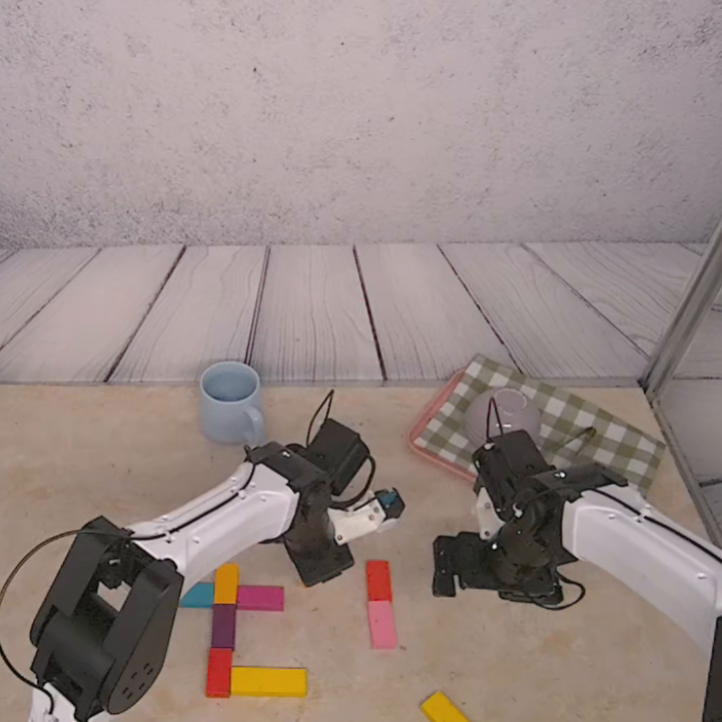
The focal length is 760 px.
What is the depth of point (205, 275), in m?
1.121
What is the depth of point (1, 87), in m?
0.912
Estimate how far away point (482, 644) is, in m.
0.951
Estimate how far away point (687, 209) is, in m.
1.036
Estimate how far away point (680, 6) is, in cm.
84.6
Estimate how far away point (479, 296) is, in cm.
115.6
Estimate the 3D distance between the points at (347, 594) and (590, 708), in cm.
31.3
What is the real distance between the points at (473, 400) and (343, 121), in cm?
47.1
